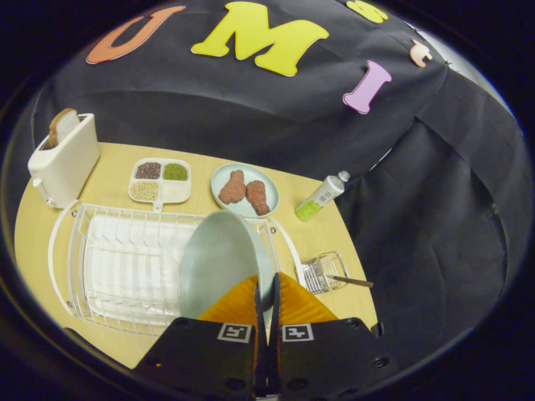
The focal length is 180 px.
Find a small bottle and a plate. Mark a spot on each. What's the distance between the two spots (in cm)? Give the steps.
Small bottle: at (331, 188), depth ≈ 43.6 cm
Plate: at (242, 208), depth ≈ 47.2 cm
Offset in the image plane ≈ 23.6 cm
Depth offset = 47.2 − 43.6 = 3.6 cm
Straight-line distance = √(offset in the image plane² + depth offset²) = √(23.6² + 3.6²) = 23.9 cm
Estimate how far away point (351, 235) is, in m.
1.011
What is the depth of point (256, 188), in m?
0.523
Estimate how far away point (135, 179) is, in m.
0.377
